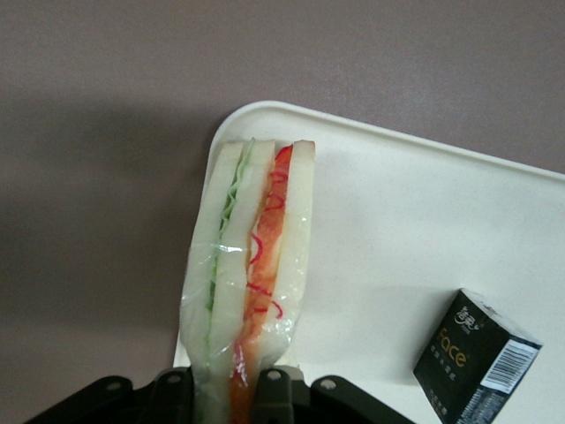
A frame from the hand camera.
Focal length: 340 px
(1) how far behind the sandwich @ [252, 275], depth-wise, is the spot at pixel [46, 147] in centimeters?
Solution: 6.8 cm
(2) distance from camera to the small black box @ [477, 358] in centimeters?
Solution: 20.2 cm
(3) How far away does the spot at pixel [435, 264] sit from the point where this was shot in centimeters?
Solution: 23.1 cm
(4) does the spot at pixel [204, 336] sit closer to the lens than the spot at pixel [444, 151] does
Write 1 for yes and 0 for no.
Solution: 1
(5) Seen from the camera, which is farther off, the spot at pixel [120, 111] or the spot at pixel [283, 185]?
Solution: The spot at pixel [120, 111]
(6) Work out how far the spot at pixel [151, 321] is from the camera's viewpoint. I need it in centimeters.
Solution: 23.1 cm
